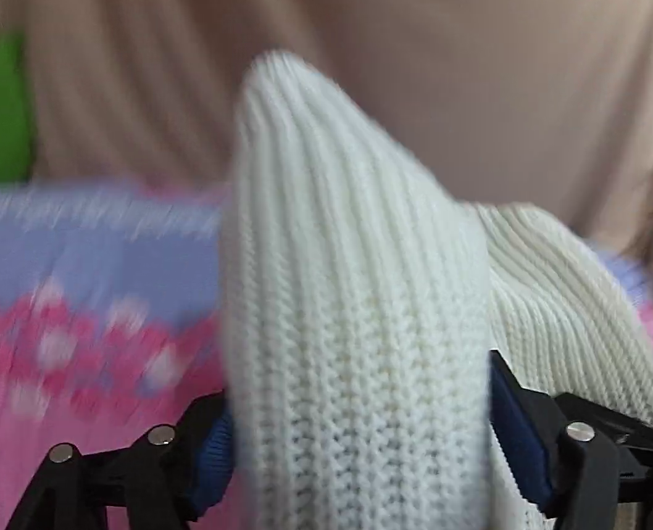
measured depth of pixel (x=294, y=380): 9 cm
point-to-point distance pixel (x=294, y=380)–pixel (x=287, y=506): 3 cm
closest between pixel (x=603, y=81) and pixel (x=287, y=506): pixel (x=287, y=506)
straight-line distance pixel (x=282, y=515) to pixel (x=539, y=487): 6 cm
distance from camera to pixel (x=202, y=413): 9 cm
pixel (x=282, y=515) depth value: 8 cm
